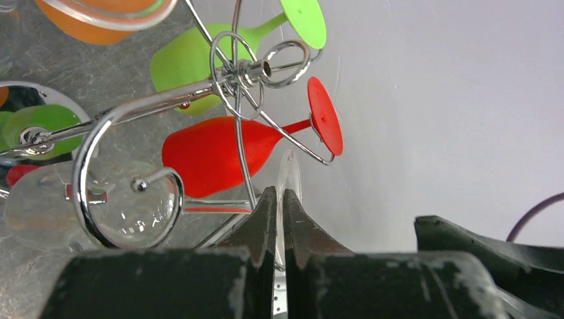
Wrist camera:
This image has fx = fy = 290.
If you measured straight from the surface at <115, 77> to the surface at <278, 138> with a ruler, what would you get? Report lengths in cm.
Estimated: 31.5 cm.

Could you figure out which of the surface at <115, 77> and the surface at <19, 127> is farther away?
The surface at <115, 77> is further.

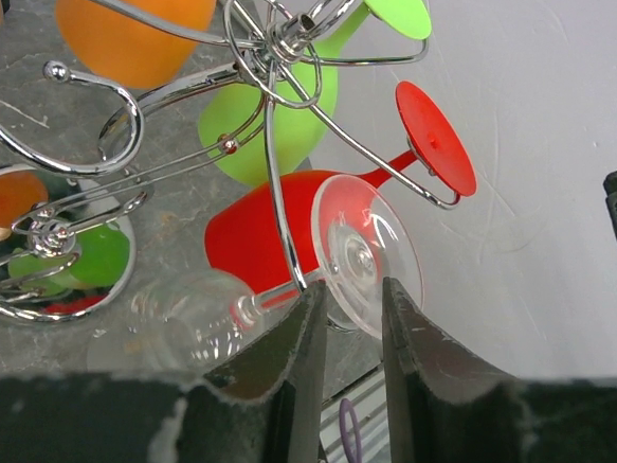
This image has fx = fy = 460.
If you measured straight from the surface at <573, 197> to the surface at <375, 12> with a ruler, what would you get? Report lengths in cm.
Estimated: 38.1 cm.

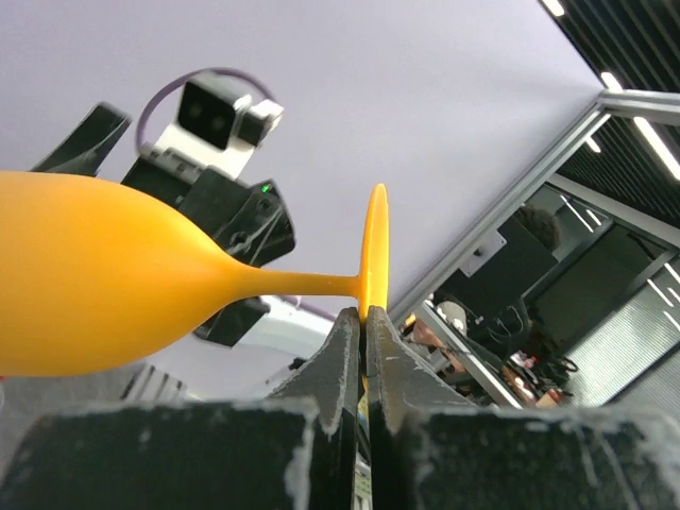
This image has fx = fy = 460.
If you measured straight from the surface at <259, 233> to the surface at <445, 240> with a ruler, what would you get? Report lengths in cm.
Estimated: 58.9 cm.

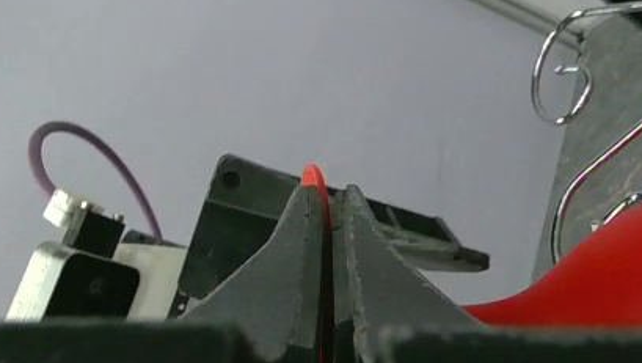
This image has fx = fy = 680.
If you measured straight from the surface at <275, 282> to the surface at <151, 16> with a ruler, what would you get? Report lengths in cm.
Estimated: 94.3 cm.

